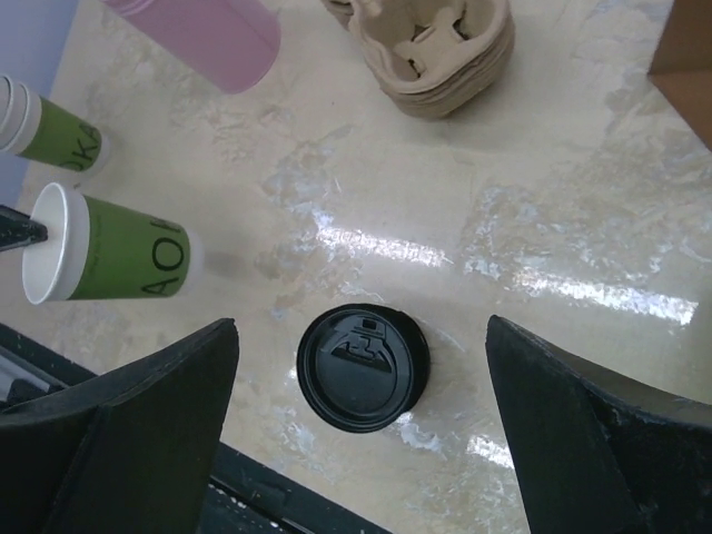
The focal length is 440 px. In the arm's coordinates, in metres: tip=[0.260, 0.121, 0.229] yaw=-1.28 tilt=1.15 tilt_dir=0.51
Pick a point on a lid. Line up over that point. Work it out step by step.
Lid: at (364, 353)
Where the gripper would land: (486, 352)
Error right in the image ≈ -0.079 m
Error up in the image ≈ -0.001 m
Image right, in the arm's axes = (cos(yaw), sin(yaw)) = (cos(-1.28), sin(-1.28)) = (0.287, -0.958)
Image up, in the arm's axes = (-sin(yaw), cos(yaw)) = (0.958, 0.287)
Move = error right * image right + error up * image up = -0.079 * (0.287, -0.958) + (-0.001) * (0.958, 0.287) = (-0.024, 0.075) m
New position = tip + move = (0.260, 0.121) + (-0.024, 0.075) = (0.236, 0.196) m
Distance to move = sqrt((-0.024)^2 + 0.075^2) = 0.079 m
Lined up before the move (within 0.02 m)? 0.079 >= 0.02, so no
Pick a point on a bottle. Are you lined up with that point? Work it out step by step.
Bottle: at (226, 39)
Where the gripper would land: (486, 352)
Error right in the image ≈ -0.222 m
Error up in the image ≈ 0.311 m
Image right, in the arm's axes = (cos(yaw), sin(yaw)) = (cos(-1.28), sin(-1.28)) = (0.287, -0.958)
Image up, in the arm's axes = (-sin(yaw), cos(yaw)) = (0.958, 0.287)
Move = error right * image right + error up * image up = -0.222 * (0.287, -0.958) + 0.311 * (0.958, 0.287) = (0.234, 0.302) m
New position = tip + move = (0.260, 0.121) + (0.234, 0.302) = (0.494, 0.423) m
Distance to move = sqrt(0.234^2 + 0.302^2) = 0.382 m
Lined up (within 0.02 m)? 0.382 >= 0.02, so no
